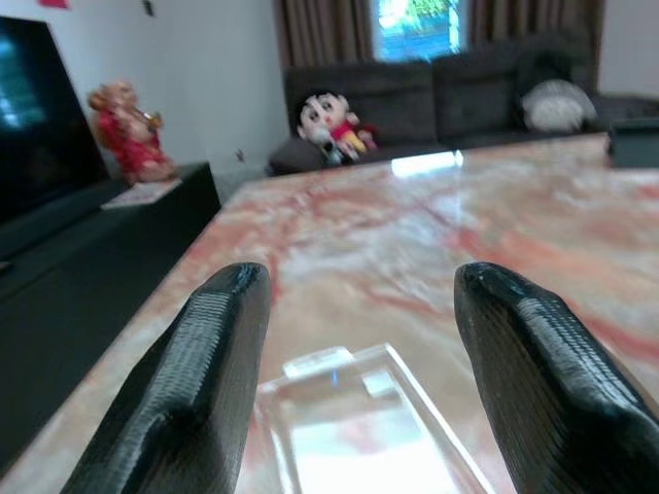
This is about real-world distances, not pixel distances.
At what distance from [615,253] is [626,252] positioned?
0.011 metres

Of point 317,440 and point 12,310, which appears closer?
point 317,440

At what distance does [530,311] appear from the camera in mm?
70

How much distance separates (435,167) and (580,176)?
252mm

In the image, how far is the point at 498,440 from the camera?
0.264 ft

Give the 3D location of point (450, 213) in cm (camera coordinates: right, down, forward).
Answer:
(16.1, -3.7, 56.4)

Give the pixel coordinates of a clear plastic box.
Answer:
(361, 432)

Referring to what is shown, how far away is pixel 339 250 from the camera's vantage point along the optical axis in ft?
1.666

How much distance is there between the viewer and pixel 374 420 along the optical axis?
10.50 inches

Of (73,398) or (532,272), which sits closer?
(73,398)

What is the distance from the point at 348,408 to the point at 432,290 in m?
0.158

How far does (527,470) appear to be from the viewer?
6.8 cm

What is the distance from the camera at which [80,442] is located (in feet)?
0.936

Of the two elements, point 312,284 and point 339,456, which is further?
point 312,284

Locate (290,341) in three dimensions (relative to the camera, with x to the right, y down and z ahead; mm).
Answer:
(-35, 86, 355)

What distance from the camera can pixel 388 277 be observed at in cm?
43.2

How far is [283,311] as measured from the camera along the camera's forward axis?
0.402 m

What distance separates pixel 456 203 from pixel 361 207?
140mm
